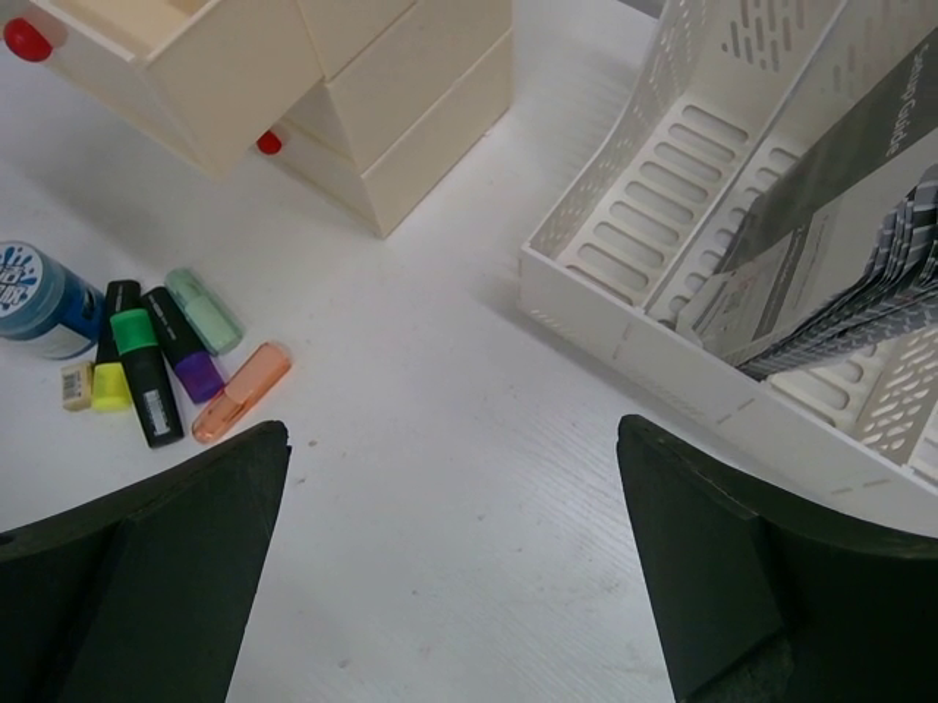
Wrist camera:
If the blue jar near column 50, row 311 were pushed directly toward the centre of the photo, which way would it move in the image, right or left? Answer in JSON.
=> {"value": "right"}
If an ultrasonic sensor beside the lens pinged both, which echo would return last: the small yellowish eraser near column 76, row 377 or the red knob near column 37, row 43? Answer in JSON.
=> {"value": "the small yellowish eraser"}
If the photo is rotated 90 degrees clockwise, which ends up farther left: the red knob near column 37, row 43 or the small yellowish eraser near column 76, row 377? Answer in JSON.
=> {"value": "the small yellowish eraser"}
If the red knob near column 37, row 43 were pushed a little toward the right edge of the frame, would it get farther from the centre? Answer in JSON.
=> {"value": "no"}
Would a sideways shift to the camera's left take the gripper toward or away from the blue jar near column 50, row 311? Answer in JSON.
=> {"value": "toward"}
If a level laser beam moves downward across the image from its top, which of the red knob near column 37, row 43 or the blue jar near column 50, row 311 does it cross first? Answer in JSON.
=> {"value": "the red knob"}
